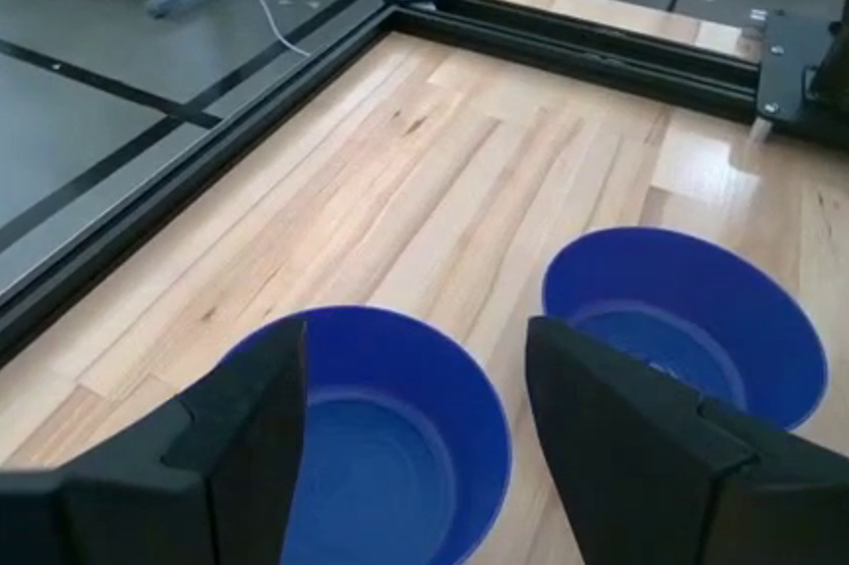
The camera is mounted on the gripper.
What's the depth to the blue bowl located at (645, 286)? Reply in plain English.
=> The blue bowl located at (645, 286) is at a depth of 0.333 meters.
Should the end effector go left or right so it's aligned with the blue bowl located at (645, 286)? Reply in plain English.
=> The blue bowl located at (645, 286) lies to the gripper's right.
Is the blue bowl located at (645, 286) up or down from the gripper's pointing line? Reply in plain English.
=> To aim directly at the blue bowl located at (645, 286), the end effector must shift, in its own frame, down.
